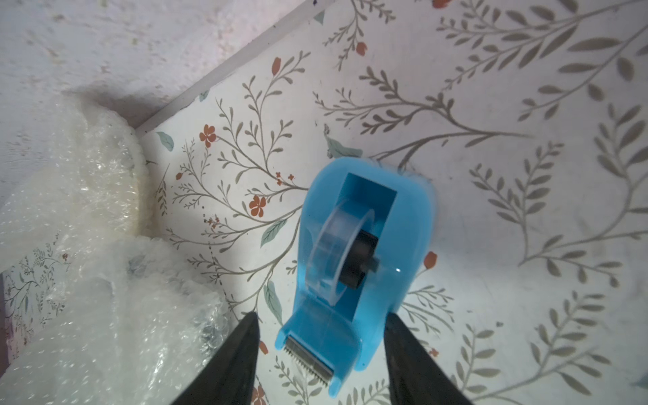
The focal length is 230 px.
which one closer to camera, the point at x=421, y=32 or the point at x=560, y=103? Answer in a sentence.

That's the point at x=560, y=103.

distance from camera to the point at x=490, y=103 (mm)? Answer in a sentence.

The depth is 108 mm.

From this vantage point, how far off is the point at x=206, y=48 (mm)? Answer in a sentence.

It's 199 mm away.

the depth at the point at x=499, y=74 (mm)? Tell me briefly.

Estimated at 106 mm.

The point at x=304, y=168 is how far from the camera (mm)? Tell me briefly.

Roughly 151 mm from the viewpoint.

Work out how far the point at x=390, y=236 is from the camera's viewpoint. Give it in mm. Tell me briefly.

Roughly 86 mm from the viewpoint.

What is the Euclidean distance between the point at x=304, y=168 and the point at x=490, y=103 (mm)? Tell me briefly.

Roughly 104 mm in a straight line.

